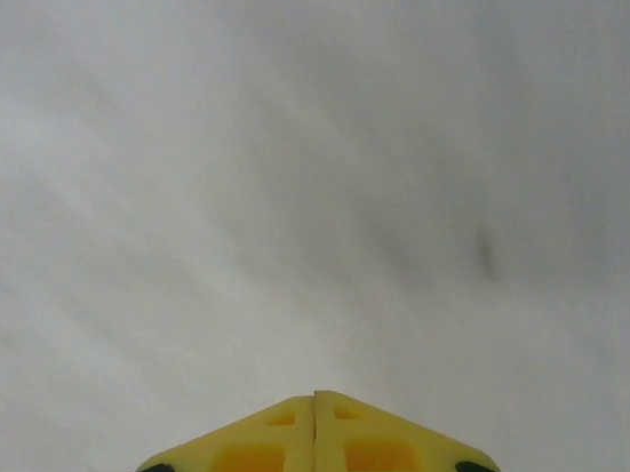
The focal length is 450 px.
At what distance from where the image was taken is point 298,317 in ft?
0.437

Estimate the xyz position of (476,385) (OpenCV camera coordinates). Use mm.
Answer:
(46, 42, 125)

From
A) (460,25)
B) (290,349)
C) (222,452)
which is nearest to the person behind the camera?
(222,452)

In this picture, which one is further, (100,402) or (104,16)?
(100,402)

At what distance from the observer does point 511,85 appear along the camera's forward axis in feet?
0.364

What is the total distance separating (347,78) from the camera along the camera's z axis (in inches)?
4.69

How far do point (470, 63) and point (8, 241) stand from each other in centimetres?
15.6

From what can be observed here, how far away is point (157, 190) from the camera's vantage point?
5.36 inches

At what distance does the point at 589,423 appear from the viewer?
0.120 meters

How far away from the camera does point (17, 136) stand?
0.144m

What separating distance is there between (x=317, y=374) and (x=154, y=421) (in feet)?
0.204

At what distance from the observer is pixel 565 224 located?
0.113m

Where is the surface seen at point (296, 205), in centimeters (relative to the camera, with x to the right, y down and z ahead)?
(-0.5, -0.9, 12.8)

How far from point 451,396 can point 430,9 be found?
104 millimetres

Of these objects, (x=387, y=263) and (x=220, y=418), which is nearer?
(x=387, y=263)

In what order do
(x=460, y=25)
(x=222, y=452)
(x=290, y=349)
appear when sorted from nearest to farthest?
(x=222, y=452) < (x=460, y=25) < (x=290, y=349)

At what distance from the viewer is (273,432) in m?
0.073

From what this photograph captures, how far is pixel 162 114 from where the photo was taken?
13.2 cm

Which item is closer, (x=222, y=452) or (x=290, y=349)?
(x=222, y=452)

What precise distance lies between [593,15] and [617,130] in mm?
27

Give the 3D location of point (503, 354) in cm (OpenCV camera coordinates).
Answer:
(5.2, 3.3, 12.2)

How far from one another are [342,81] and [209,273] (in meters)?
0.068

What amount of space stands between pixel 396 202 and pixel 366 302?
30 millimetres
